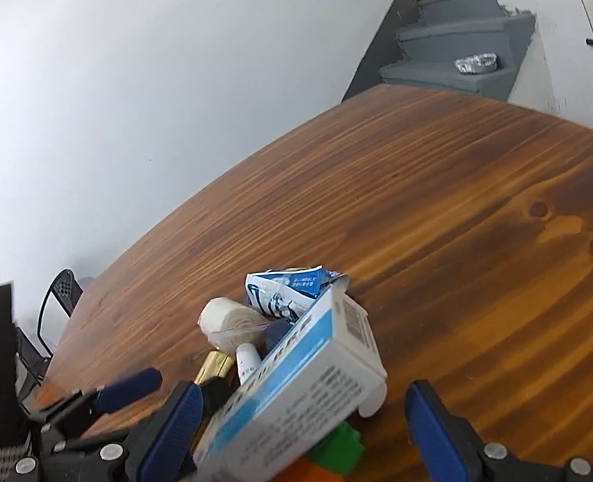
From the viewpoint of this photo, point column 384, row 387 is 0.148 meters away.
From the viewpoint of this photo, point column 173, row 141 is 1.706 meters away.
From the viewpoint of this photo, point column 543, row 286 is 0.149 meters away.
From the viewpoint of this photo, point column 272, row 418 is 0.105 meters away.
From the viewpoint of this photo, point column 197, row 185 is 1.851 meters away.
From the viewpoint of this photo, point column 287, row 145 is 0.635 meters away.
